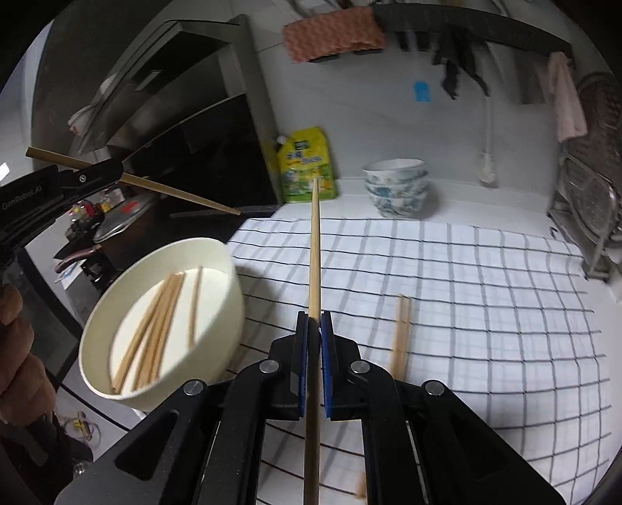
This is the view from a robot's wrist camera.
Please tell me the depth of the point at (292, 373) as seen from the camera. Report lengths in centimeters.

7.7 centimeters

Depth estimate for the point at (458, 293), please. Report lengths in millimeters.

270 millimeters

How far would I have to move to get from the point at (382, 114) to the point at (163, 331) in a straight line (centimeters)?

55.5 centimeters

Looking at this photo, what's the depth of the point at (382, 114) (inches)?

16.0 inches

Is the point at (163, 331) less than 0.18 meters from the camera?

no

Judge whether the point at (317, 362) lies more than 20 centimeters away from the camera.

no

